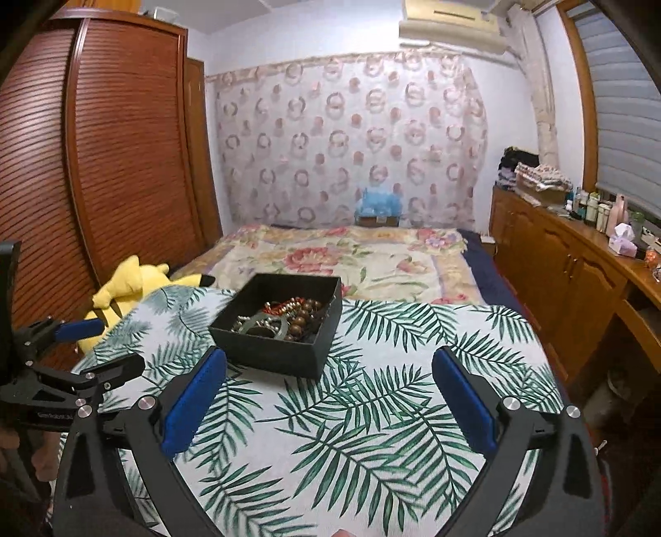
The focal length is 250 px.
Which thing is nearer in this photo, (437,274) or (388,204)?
(437,274)

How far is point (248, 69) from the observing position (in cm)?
159.5

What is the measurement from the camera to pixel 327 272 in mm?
1070

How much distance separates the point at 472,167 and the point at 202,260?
2.02m

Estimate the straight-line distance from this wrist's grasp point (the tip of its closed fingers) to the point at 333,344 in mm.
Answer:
183

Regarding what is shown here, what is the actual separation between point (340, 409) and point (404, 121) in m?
2.06

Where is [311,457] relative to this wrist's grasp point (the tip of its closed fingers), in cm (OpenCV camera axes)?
(-1.7, 11.9, 5.3)

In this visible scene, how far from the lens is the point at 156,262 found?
1022mm

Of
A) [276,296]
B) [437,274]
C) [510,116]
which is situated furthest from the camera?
[510,116]

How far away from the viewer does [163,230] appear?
1054 millimetres

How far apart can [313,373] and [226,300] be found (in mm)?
228

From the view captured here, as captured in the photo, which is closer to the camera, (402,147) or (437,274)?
(437,274)

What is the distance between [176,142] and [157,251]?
1.937 feet

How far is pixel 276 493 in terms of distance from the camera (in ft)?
0.50

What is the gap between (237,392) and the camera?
248 mm

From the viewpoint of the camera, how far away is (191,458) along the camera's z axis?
0.564 feet

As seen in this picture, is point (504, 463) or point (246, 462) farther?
point (246, 462)

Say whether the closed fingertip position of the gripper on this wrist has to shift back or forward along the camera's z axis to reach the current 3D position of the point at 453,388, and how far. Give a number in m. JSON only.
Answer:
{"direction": "back", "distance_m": 0.045}

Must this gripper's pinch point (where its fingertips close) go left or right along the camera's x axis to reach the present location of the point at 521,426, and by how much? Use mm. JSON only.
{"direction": "right", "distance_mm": 56}

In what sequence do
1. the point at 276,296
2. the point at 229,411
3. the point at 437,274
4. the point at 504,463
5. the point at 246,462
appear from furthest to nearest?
the point at 437,274 → the point at 276,296 → the point at 229,411 → the point at 246,462 → the point at 504,463

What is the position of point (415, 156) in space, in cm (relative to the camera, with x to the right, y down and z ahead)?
(68.7, -97.1, 178.0)

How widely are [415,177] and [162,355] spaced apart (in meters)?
2.04

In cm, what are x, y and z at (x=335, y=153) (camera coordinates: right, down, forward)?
(5.1, -101.7, 189.3)

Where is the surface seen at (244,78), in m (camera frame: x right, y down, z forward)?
(-0.749, -1.771, 1.643)

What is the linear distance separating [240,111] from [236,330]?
2.26 metres

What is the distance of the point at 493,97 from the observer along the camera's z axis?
1.34 metres

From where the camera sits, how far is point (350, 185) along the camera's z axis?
2008 millimetres
